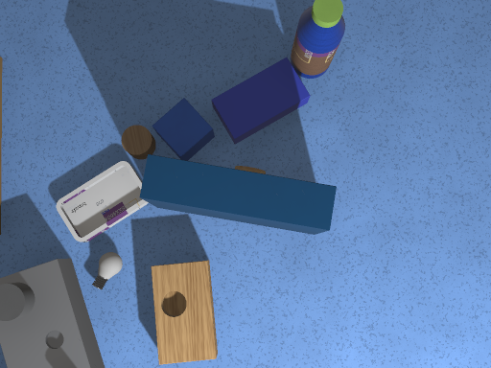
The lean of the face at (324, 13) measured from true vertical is 90 degrees.
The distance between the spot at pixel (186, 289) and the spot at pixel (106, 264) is 9.8 centimeters.
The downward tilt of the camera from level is 83 degrees.
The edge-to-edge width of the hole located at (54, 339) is 2.0 centimeters.
